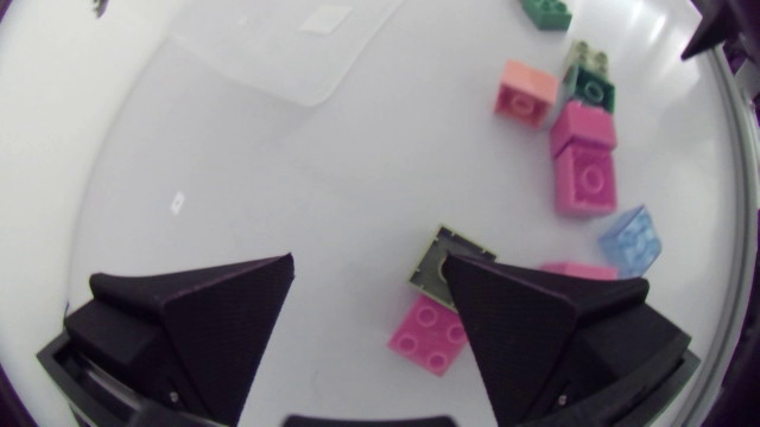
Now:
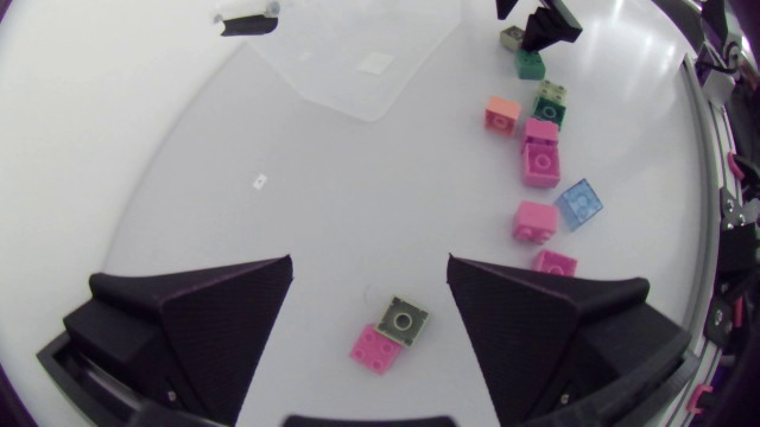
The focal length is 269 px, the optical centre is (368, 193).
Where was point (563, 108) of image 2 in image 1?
[611, 87]
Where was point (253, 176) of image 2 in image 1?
[172, 193]
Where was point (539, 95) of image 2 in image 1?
[576, 63]
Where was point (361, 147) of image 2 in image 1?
[298, 149]
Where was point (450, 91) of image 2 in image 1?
[436, 53]
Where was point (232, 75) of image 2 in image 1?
[165, 57]
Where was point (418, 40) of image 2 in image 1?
out of view
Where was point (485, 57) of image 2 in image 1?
[484, 5]
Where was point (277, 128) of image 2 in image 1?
[197, 123]
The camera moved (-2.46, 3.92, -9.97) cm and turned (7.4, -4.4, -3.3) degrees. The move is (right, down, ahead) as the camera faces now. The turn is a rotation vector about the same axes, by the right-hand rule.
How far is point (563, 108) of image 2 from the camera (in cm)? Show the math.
In image 1: (611, 87)
Lens distortion: too large to triangulate
Depth ≈ 20.3 cm
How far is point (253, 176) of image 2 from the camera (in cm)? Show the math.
In image 1: (172, 193)
Lens distortion: too large to triangulate
Depth ≈ 31.7 cm
